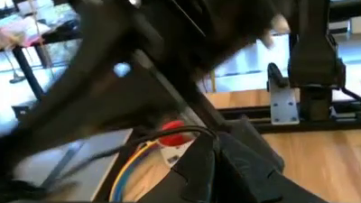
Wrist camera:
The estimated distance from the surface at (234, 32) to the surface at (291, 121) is 47.2 cm.
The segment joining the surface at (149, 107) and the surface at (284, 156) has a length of 42.8 cm.
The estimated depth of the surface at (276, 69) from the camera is 70.9 cm.
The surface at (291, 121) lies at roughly 55.5 cm from the camera.
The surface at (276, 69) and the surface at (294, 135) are 21.4 cm apart.
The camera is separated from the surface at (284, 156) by 51.1 cm.
